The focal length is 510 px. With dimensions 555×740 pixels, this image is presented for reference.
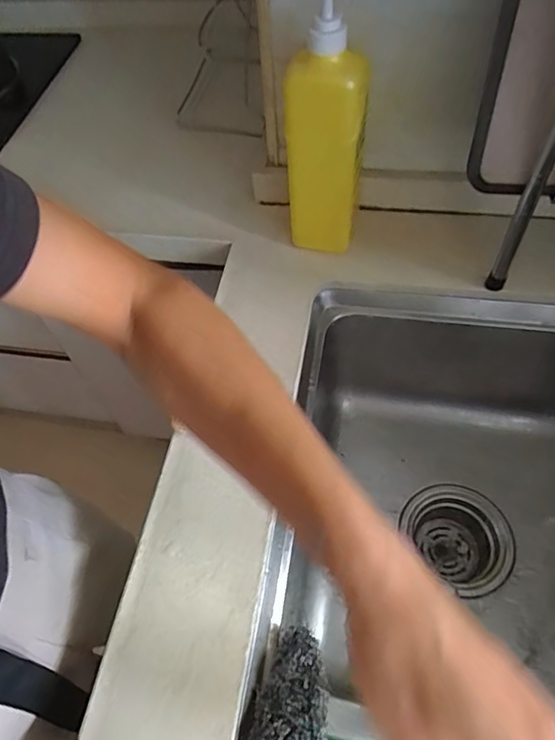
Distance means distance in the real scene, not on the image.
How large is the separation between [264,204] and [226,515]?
0.41 meters

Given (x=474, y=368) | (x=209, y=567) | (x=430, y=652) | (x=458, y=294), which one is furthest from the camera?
(x=474, y=368)

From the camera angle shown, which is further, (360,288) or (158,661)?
(360,288)

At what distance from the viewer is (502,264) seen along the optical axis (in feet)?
1.83

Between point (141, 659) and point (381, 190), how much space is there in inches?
22.08

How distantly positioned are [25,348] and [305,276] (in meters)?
0.65

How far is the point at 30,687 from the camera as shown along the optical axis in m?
0.38

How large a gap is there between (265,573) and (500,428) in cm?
43.3

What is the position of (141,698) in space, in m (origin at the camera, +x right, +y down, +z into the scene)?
(-0.104, 0.252, 0.390)

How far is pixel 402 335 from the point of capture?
25.00 inches

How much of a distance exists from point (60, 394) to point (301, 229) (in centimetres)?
79.9

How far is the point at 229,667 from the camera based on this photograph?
396 millimetres

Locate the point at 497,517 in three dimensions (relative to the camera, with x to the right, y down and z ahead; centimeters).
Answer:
(27.7, 18.6, 65.6)

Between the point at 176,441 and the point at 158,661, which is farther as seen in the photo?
the point at 176,441

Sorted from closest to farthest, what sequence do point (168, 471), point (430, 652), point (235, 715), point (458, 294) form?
1. point (430, 652)
2. point (235, 715)
3. point (168, 471)
4. point (458, 294)

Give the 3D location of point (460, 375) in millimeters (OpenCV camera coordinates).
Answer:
(237, 7, 672)

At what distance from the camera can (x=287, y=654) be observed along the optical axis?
16.24 inches

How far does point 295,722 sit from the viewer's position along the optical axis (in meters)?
0.37

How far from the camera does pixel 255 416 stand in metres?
0.26

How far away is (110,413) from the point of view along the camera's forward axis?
1.19 metres

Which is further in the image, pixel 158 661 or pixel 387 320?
pixel 387 320

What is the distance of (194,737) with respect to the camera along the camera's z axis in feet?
1.24

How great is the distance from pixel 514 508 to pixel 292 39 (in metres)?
0.63
